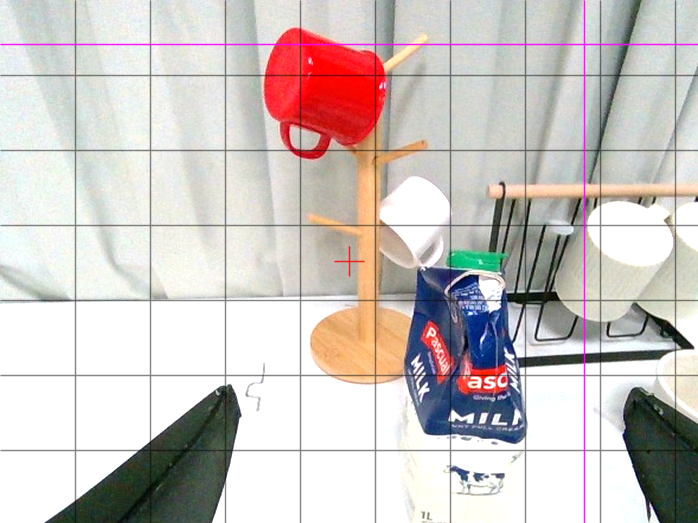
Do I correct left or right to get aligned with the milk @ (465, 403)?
Right
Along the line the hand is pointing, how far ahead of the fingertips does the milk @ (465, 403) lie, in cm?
Approx. 11.7 cm
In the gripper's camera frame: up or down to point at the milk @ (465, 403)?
Down
